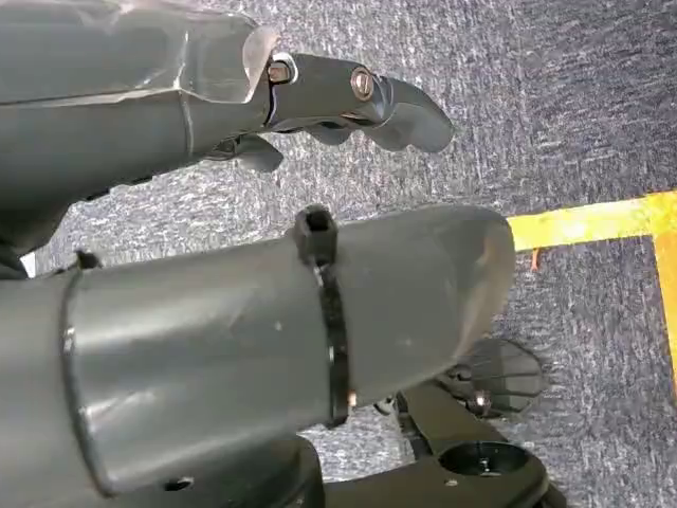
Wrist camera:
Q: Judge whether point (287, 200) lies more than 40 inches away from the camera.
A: No
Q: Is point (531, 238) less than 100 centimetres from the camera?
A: Yes
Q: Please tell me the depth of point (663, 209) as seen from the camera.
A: 52.1 centimetres
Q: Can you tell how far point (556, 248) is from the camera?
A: 56.9 centimetres
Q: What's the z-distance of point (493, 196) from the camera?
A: 60.3 centimetres
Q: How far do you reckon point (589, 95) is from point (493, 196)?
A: 16.4 centimetres
